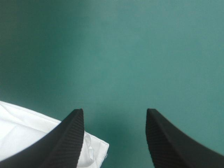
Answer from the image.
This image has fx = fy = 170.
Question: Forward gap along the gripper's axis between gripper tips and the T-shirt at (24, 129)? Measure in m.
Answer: 0.085

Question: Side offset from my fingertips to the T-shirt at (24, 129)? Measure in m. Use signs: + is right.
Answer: -0.115

